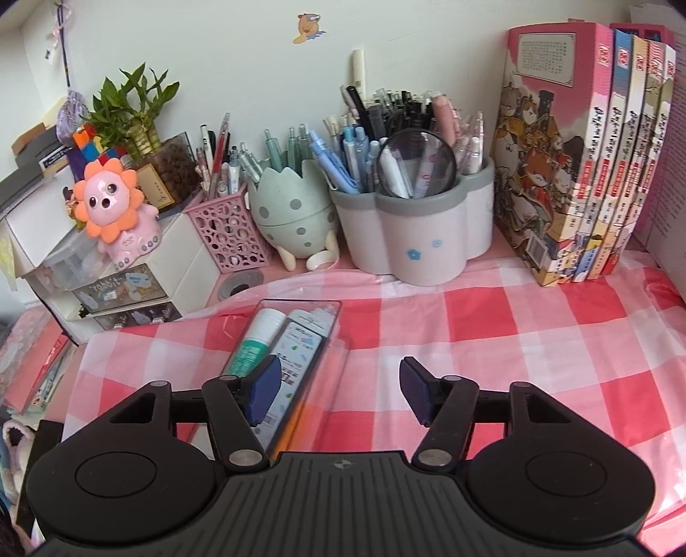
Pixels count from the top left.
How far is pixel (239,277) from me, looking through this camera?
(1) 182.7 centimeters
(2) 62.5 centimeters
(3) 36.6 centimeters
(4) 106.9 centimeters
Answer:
3
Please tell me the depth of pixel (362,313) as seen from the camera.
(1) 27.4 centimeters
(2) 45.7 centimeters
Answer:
1
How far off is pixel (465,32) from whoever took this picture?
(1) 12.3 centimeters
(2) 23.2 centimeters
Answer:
2
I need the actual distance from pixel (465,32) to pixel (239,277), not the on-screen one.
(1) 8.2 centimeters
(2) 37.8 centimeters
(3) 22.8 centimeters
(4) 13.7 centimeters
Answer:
2
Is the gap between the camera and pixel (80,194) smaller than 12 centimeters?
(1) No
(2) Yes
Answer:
1
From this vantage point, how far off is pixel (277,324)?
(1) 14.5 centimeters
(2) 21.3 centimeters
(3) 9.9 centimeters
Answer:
2
